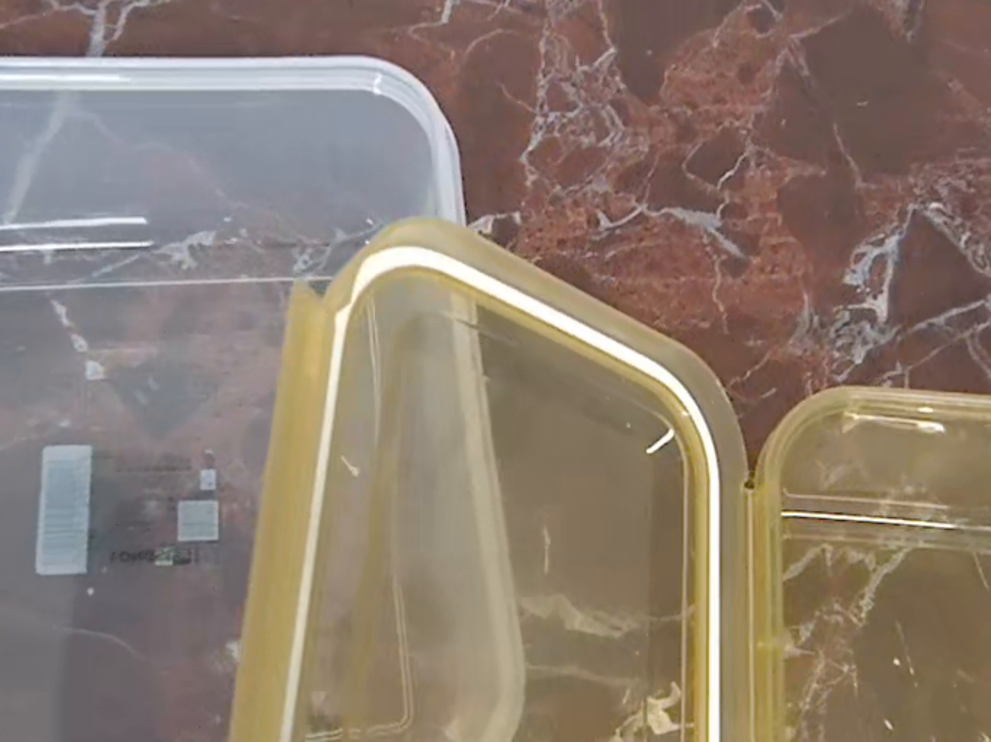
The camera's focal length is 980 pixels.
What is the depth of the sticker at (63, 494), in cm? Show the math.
True span ≈ 3.5 cm
Edge pixels: (60, 576), (65, 444)
Span in the image = √((65 - 60)² + (576 - 444)²) = 132 px
Distance from the camera = focal length · true span / span in the image = 980 · 3.5 / 132 = 26.0 cm
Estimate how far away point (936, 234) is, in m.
0.356
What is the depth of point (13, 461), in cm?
27.6
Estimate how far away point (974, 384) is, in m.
0.340
